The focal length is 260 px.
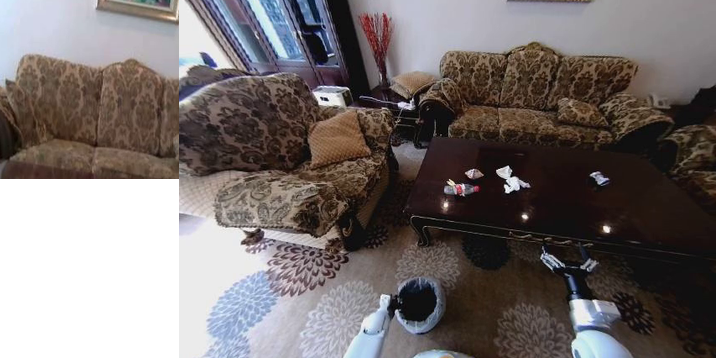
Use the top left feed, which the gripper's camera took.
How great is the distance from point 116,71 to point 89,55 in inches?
14.43

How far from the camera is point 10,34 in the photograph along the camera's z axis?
2.565 metres

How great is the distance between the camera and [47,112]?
2189 mm

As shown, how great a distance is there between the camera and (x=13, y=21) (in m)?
2.564

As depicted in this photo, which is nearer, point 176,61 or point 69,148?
point 69,148

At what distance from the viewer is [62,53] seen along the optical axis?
8.340 feet

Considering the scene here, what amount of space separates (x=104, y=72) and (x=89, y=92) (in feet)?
0.649

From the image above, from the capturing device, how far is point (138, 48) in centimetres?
250.6

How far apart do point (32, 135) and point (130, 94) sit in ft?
2.842

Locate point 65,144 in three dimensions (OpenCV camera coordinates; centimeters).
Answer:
(-17.0, 30.5, 191.2)

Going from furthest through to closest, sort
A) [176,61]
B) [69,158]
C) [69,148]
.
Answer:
[176,61]
[69,148]
[69,158]

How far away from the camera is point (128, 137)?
7.017 ft

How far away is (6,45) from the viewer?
2.567 meters

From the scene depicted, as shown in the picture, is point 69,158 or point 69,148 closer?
point 69,158

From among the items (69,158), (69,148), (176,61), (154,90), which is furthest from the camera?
(176,61)

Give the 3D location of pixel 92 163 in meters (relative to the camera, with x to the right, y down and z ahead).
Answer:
(0.022, 0.362, 1.671)

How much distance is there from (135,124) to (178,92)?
42.3cm

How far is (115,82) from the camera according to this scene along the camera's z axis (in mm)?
2243

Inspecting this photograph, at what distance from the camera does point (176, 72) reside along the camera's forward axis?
2.482 metres

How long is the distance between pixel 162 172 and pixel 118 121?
2.108 ft

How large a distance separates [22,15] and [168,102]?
146.8cm

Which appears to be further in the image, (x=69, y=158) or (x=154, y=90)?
(x=154, y=90)

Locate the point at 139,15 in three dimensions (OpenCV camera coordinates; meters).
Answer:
(0.476, -0.510, 2.500)
